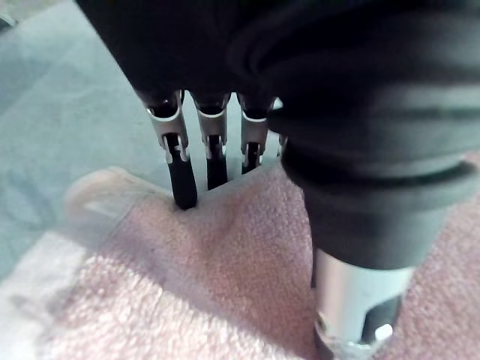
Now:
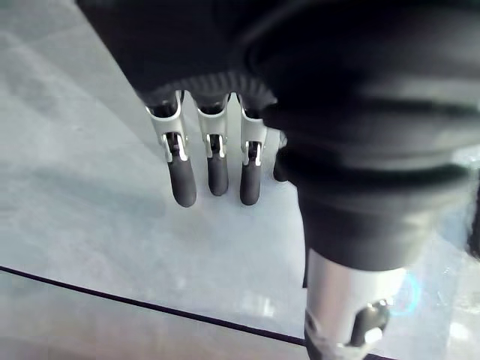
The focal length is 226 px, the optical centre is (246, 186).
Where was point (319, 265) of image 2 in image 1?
on the gripper
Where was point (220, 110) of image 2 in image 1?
on the gripper
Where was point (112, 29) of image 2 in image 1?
on the gripper
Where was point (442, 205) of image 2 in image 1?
on the gripper
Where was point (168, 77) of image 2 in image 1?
on the gripper
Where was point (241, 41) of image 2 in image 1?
on the gripper
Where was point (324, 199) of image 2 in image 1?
on the gripper
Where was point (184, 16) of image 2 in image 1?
on the gripper
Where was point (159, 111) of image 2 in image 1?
on the gripper
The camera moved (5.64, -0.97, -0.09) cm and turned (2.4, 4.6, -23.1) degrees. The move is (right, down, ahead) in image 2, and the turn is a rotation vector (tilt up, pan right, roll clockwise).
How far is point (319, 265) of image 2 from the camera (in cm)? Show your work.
Same point in image 1: it moves with the camera, so can't triangulate
Estimated depth ≈ 7.0 cm
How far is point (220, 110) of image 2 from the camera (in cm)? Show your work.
Same point in image 1: it moves with the camera, so can't triangulate
Estimated depth ≈ 11.2 cm
